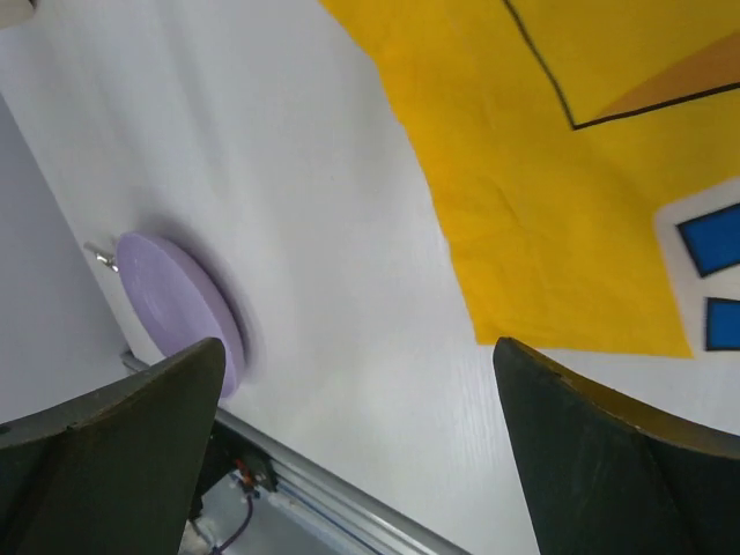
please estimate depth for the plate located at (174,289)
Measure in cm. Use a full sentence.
The range from the camera to the plate located at (174,289) is 50 centimetres.
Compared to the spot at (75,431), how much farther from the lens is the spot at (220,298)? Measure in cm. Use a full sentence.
Taking the spot at (75,431) as the reference, the spot at (220,298) is farther away by 34 centimetres.
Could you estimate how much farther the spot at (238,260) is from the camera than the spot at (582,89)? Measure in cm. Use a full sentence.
Relative to the camera, the spot at (238,260) is deeper than the spot at (582,89) by 22 centimetres.
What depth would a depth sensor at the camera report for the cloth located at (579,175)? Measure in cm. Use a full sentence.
The distance between the lens and the cloth located at (579,175) is 18 centimetres.
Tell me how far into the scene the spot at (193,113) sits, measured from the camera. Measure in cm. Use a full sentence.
The range from the camera to the spot at (193,113) is 32 centimetres.
